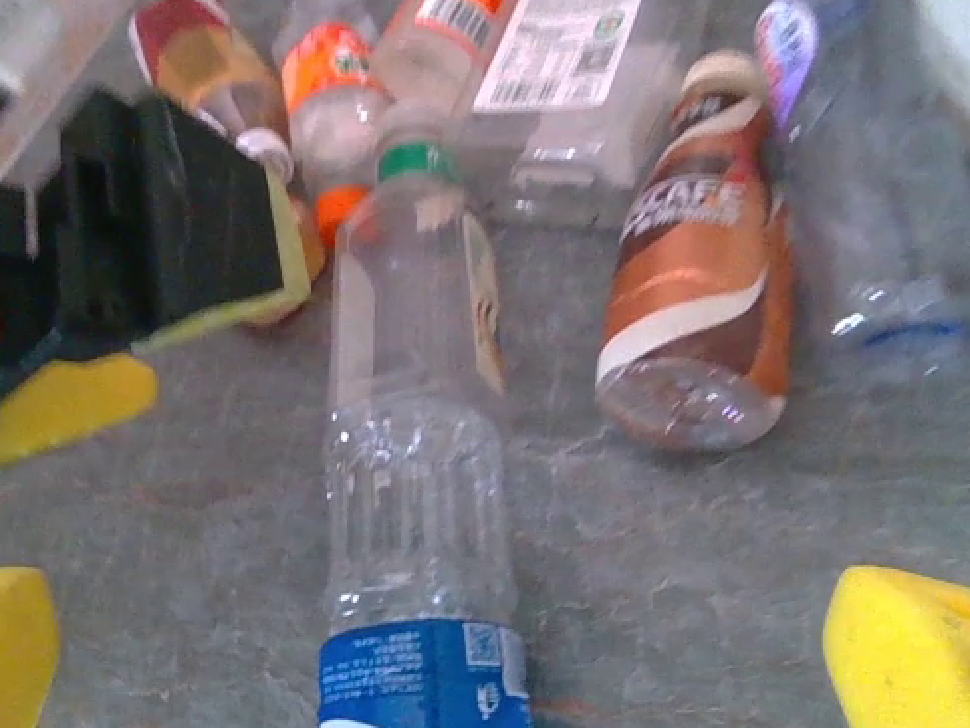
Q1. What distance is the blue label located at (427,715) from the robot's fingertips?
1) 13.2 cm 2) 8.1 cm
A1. 1) 13.2 cm

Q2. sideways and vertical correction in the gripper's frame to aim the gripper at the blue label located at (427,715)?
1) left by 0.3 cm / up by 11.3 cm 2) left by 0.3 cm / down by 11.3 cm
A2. 2) left by 0.3 cm / down by 11.3 cm

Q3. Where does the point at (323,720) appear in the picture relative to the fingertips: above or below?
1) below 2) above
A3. 1) below

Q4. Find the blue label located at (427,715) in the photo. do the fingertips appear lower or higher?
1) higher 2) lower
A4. 1) higher

